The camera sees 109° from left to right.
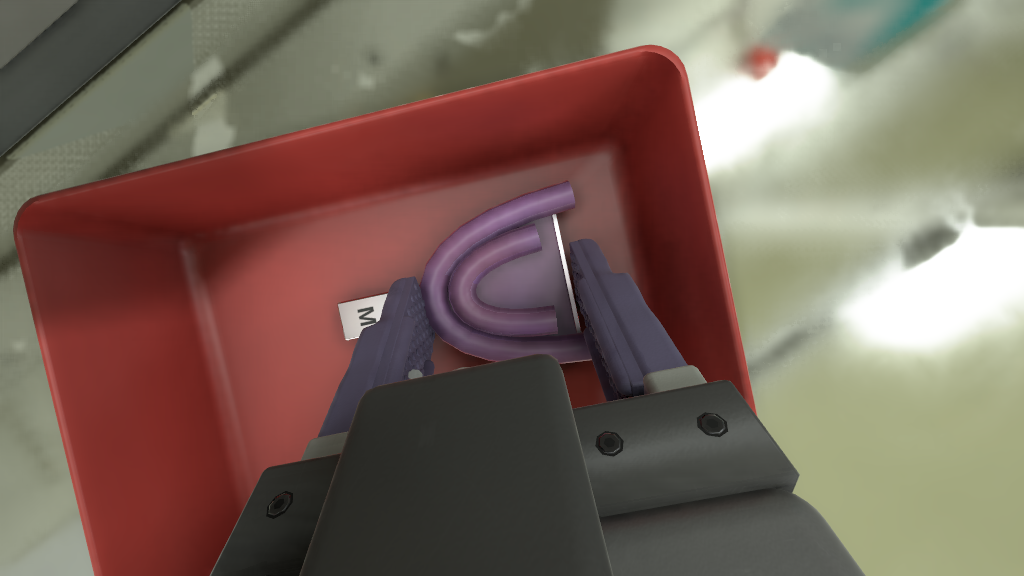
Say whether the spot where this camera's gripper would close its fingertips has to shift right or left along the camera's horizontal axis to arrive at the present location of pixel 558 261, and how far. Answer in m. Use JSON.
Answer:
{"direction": "right", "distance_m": 0.025}

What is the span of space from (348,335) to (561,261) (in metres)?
0.10

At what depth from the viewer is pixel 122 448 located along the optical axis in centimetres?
14.2

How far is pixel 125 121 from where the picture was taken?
0.611 feet

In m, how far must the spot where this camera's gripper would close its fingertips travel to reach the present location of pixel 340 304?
0.07

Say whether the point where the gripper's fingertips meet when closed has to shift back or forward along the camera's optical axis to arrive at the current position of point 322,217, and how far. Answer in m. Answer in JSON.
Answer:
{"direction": "forward", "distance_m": 0.021}

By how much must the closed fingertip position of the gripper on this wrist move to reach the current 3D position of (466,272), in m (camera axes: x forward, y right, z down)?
(-0.006, -0.013, -0.006)

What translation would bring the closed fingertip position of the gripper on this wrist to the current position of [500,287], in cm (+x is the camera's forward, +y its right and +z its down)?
(0.2, 0.1, 0.0)

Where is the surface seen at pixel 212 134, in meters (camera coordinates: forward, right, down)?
(0.184, -0.148, -0.076)

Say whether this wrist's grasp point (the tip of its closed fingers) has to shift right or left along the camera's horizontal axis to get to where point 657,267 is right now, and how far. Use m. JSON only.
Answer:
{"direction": "right", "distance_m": 0.068}

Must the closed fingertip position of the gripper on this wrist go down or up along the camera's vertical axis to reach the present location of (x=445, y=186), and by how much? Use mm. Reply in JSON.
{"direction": "up", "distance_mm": 47}

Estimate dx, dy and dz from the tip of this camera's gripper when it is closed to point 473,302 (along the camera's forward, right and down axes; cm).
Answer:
(-0.4, -1.0, 0.7)

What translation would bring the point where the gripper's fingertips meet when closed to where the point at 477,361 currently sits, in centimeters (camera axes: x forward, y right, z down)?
(1.9, -1.1, 3.6)

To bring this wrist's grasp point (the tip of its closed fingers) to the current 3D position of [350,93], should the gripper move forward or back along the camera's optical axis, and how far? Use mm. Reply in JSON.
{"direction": "forward", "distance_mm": 22}

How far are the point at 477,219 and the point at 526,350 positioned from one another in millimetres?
57

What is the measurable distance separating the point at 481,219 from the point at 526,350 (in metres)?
0.06

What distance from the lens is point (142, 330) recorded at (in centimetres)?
15.7

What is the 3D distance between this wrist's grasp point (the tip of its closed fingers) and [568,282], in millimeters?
32

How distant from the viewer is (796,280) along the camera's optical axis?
17.1 cm

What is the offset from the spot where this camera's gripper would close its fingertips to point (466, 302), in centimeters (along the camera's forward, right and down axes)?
(-0.5, -1.3, 0.7)
